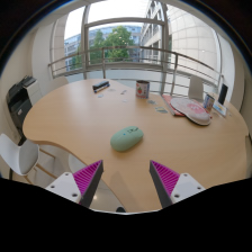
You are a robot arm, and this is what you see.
The depth of the pale green mouse at (127, 137) is 255mm.
The real width of the pale green mouse at (127, 137) is roughly 51mm.
The range from the camera to the small box at (142, 88) is 452mm.
The photo places the light wooden table at (79, 118) at a depth of 367mm.
